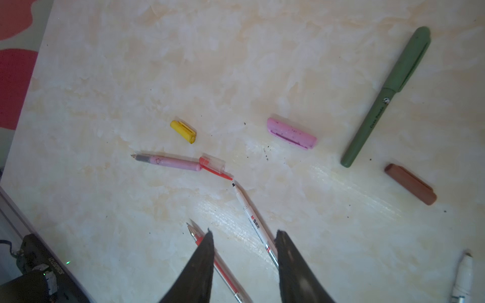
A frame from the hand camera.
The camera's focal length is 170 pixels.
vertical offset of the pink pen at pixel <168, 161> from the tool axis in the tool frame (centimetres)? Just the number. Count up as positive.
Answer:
-4.0
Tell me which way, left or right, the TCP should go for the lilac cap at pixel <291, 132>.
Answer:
right
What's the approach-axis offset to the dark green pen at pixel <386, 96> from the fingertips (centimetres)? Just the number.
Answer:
10.2
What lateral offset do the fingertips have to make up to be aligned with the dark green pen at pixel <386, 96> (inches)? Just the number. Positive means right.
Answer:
5.4
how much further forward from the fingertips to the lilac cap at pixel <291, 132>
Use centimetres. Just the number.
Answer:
11.2
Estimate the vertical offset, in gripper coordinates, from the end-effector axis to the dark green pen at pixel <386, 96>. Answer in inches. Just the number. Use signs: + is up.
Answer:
2.1
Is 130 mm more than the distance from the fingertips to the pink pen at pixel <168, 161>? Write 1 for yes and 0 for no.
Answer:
0
